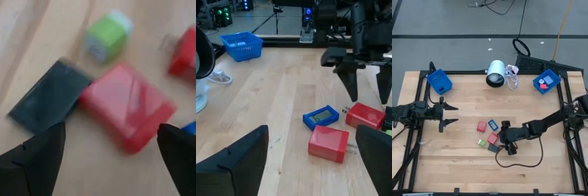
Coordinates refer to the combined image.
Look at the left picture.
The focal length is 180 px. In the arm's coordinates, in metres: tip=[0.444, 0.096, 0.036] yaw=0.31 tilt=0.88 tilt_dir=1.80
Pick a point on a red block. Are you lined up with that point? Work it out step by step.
Red block: at (128, 106)
Going straight down, the gripper lands at: (103, 142)
Offset right in the picture ≈ 0.013 m
Offset up in the picture ≈ 0.019 m
Picture right, in the arm's axes = (cos(yaw), sin(yaw)) = (cos(0.31), sin(0.31)) = (0.952, 0.305)
Picture up, in the arm's axes = (-sin(yaw), cos(yaw)) = (-0.305, 0.952)
Move = offset right · picture right + offset up · picture up = 0.013 · (0.952, 0.305) + 0.019 · (-0.305, 0.952) = (0.007, 0.022) m
Goal = tip + move = (0.444, 0.096) + (0.007, 0.022) = (0.451, 0.118) m
Distance to move = √(0.007² + 0.022²) = 0.023 m
Lined up (within 0.02 m)? 0.023 ≥ 0.02, so no
